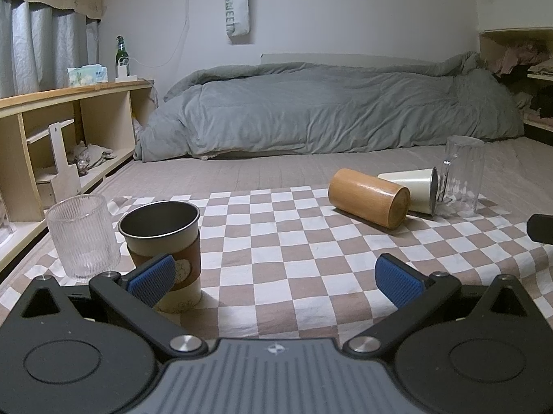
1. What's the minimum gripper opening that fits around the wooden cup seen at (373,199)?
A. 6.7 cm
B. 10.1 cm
A
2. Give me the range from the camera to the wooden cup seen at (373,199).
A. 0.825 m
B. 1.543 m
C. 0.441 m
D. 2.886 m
C
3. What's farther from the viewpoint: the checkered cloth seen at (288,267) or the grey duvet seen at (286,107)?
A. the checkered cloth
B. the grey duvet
B
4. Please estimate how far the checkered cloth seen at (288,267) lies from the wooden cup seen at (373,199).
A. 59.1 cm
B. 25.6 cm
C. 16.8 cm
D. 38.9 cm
C
